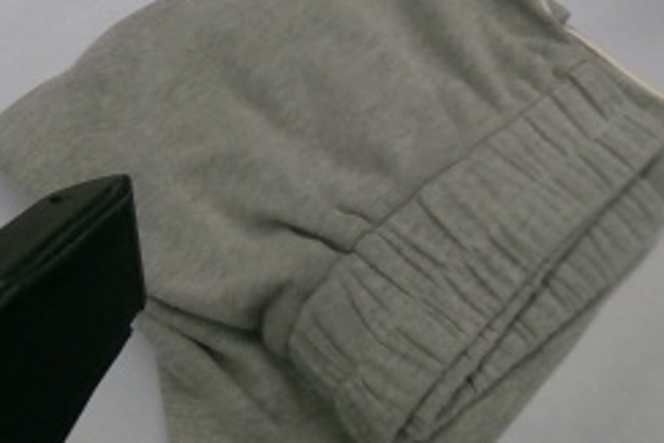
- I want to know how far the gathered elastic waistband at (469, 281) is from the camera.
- ~17.5 centimeters
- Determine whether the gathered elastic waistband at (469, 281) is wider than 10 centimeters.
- No
